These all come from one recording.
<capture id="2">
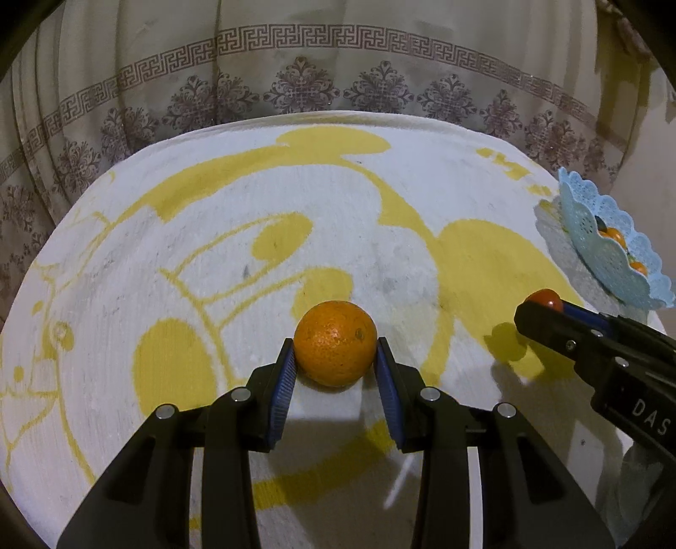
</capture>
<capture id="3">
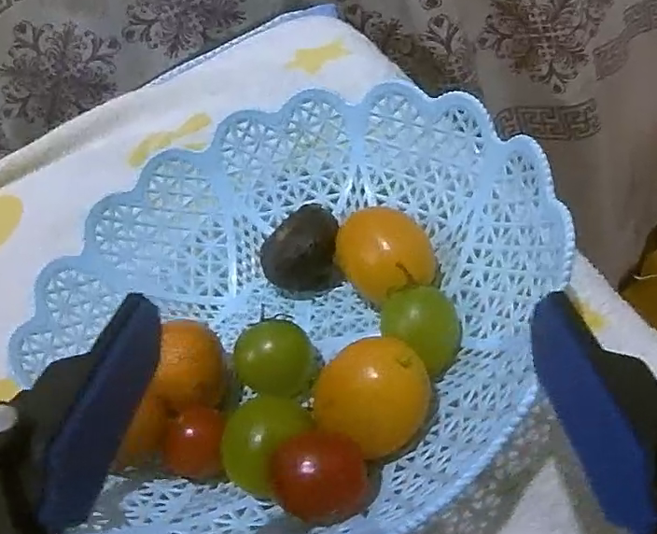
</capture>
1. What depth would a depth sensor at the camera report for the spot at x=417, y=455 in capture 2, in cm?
9.9 centimetres
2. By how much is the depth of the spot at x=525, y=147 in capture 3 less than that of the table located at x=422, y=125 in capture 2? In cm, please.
17.7 centimetres
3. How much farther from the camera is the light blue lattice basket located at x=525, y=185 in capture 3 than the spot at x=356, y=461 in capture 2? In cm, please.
8.9 centimetres
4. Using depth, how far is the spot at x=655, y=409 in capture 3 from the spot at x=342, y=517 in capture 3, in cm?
10.5 centimetres
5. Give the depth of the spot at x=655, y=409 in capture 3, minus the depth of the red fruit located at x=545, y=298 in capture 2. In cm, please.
-2.9 centimetres
